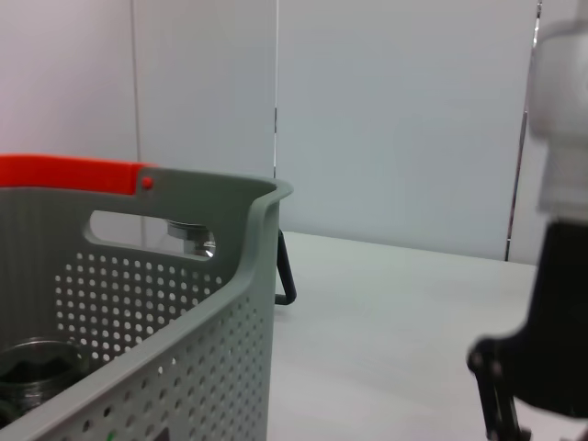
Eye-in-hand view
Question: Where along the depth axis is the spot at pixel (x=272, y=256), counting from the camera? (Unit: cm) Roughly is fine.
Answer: About 33 cm

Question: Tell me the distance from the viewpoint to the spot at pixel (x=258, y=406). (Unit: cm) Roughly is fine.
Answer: About 33 cm

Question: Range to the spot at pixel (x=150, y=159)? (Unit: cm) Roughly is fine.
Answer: About 62 cm

